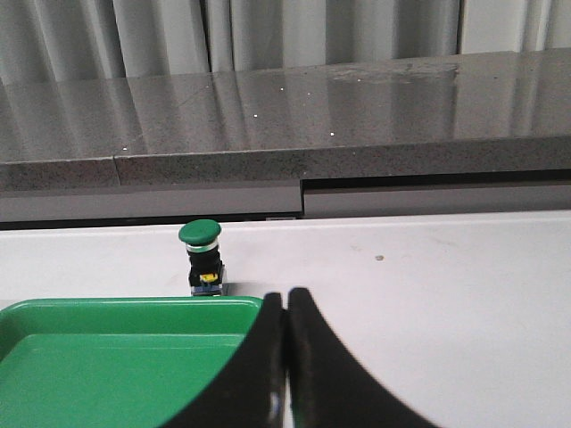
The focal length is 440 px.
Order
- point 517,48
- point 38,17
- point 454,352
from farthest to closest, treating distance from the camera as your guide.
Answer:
point 38,17 → point 517,48 → point 454,352

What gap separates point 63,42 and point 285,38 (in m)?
0.574

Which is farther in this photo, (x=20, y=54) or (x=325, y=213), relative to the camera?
(x=20, y=54)

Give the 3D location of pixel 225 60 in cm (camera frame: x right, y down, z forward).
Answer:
(-14.7, -36.8, 113.1)

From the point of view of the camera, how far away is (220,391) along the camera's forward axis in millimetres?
70

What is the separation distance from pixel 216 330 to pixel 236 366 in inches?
12.47

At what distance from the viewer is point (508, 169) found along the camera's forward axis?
0.500m

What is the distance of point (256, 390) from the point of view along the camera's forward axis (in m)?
0.070

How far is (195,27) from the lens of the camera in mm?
1097

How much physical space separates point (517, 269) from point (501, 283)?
0.105ft

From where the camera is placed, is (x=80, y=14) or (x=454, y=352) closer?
(x=454, y=352)

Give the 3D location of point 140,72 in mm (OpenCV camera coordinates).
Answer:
(-375, -346, 1166)

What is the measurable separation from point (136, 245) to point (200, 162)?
0.128 metres

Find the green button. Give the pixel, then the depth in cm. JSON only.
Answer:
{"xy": [202, 257], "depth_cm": 39.3}

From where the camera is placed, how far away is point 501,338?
0.353m

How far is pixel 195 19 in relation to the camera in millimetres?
1090

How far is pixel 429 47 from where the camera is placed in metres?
1.092

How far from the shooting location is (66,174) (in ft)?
1.786
